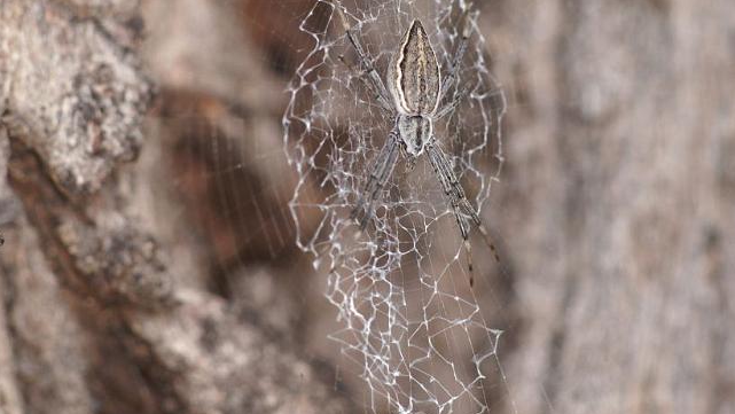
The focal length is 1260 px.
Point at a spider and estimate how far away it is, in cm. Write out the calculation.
Pixel: (416, 123)
Edge pixels: (407, 29), (471, 286)
Size in pixels = sqrt((471 - 407)^2 + (286 - 29)^2) = 265 px
True size ≈ 1.4 cm
Depth = focal length * true size / size in pixels = 1260 * 1.4 / 265 = 6.7 cm
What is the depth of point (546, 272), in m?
0.070
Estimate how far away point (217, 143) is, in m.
0.068
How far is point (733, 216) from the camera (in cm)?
7.3
